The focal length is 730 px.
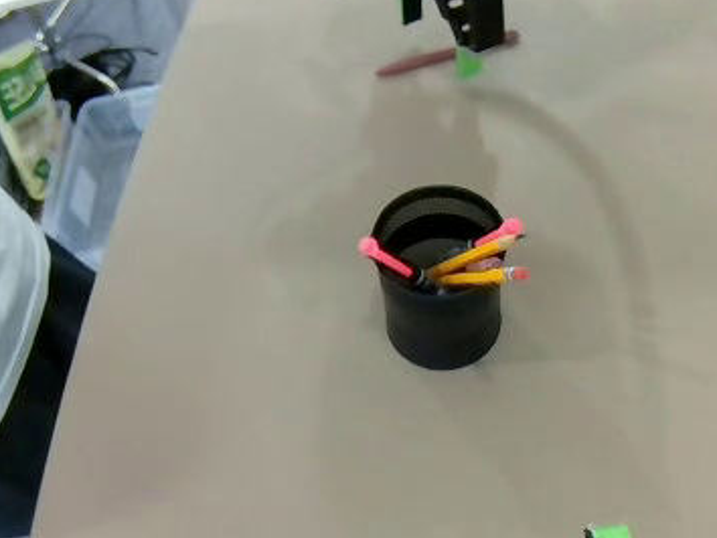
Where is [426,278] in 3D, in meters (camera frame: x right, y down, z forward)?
(0.040, 0.005, 0.431)

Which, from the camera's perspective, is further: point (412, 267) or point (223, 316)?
point (223, 316)

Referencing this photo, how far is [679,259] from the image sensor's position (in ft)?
1.72

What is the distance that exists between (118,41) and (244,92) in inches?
75.33

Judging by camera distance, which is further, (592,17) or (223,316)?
(592,17)

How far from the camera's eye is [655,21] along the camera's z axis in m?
0.67

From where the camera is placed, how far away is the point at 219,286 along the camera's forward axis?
0.56 metres

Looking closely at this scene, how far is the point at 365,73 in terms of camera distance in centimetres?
67.3

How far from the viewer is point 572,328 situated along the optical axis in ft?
1.66

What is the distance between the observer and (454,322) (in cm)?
45.5

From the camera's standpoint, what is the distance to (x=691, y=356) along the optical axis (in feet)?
1.58

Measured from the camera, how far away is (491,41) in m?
0.58

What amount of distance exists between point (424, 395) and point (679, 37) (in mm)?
450

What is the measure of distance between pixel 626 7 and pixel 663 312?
1.170ft

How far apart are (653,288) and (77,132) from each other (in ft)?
5.70

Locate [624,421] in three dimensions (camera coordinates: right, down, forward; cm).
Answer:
(17.9, 10.0, 46.3)

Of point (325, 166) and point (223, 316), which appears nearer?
point (223, 316)
